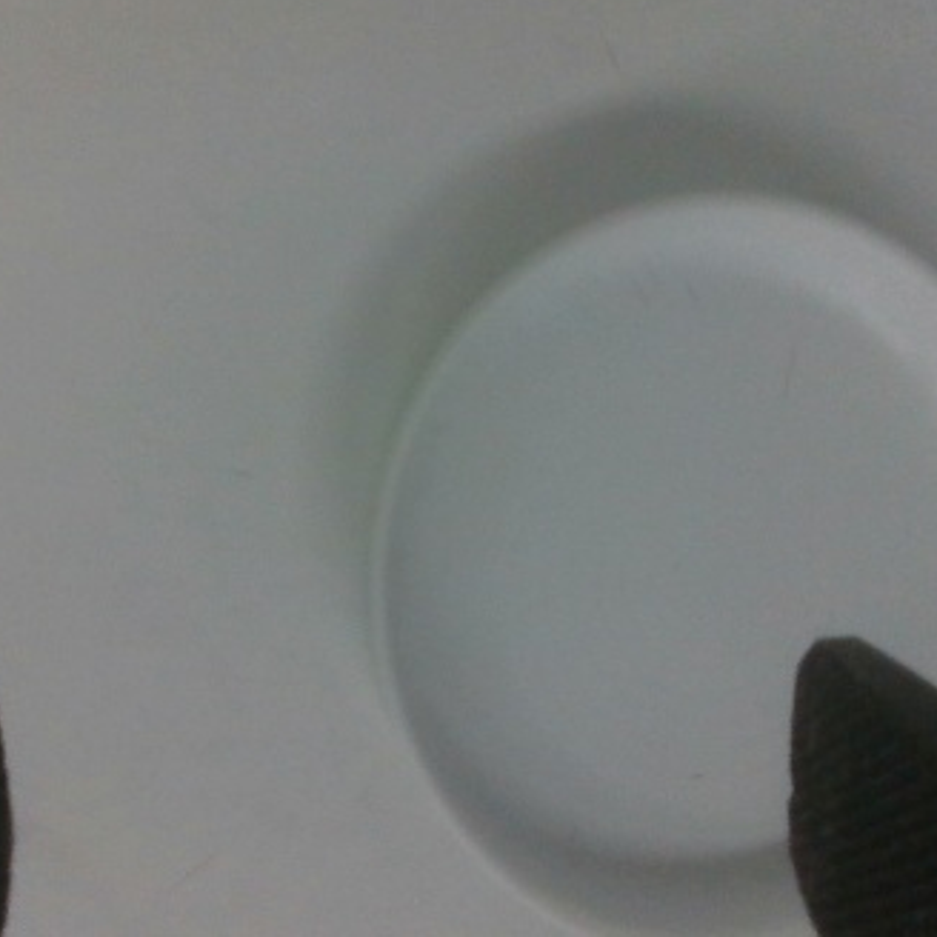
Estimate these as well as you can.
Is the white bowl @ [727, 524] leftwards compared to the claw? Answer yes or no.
No.
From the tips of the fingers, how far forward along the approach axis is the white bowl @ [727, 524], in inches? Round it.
Around 8 in forward.
